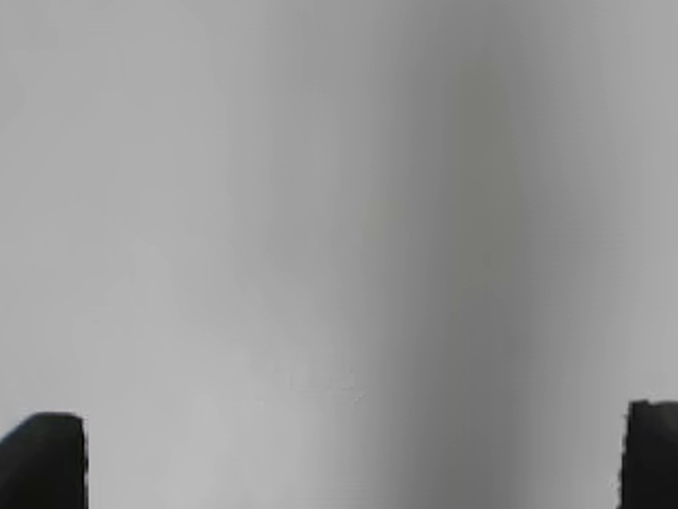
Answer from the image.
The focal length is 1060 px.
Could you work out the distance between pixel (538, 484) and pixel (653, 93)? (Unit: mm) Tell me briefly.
About 132 mm, straight-line.
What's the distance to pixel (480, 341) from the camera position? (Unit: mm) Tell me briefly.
It's about 341 mm away.
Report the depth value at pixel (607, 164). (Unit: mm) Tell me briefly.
Somewhere near 341 mm.
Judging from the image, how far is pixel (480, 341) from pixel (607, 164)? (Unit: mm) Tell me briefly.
Looks like 71 mm.
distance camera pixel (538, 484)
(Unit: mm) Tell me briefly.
Estimated at 342 mm.
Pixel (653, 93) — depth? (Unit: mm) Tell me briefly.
The depth is 340 mm.
